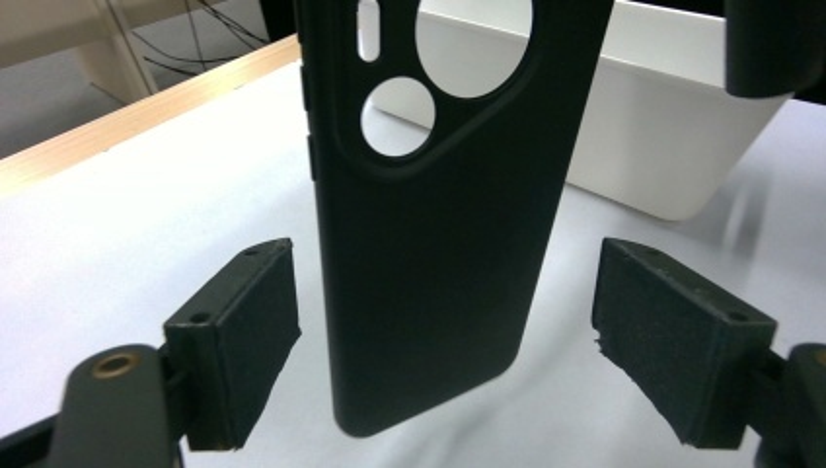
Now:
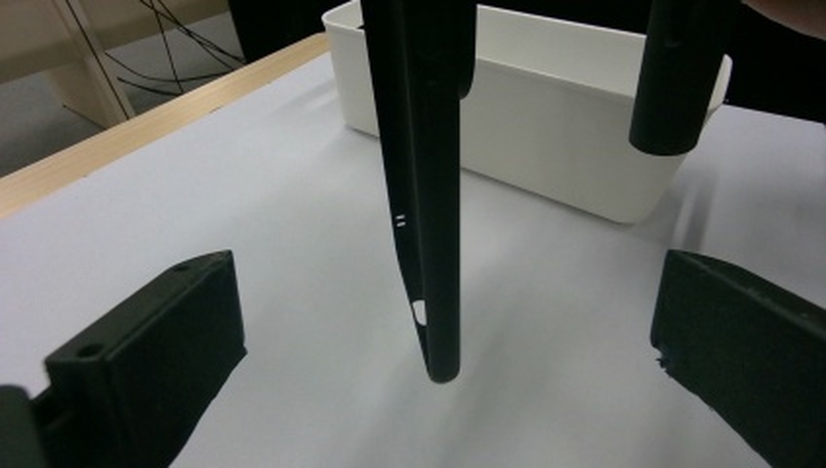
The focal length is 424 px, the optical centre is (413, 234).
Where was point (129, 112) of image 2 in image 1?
[153, 90]
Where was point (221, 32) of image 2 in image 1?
[247, 13]
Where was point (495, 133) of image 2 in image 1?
hidden
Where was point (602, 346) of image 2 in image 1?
hidden
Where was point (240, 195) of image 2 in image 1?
[262, 176]
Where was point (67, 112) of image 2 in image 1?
[94, 90]
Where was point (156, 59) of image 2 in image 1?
[182, 39]
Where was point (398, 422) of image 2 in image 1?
[423, 424]
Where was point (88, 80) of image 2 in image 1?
[115, 58]
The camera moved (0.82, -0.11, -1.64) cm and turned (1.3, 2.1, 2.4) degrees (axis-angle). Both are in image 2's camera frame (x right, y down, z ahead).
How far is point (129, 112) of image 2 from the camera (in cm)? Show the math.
In image 1: (153, 90)
Lens distortion: small
Corrected for the turn = (153, 90) rotated by (-1.3, -2.1, -2.4) degrees = (127, 109)
Disparity in y = 109 - 112 = -3 px, too small to triangulate
Estimated depth ≈ 151.5 cm
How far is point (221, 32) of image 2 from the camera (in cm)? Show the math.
In image 1: (247, 13)
Lens distortion: small
Corrected for the turn = (247, 13) rotated by (-1.3, -2.1, -2.4) degrees = (222, 29)
Disparity in y = 29 - 32 = -3 px, too small to triangulate
Estimated depth ≈ 175.9 cm
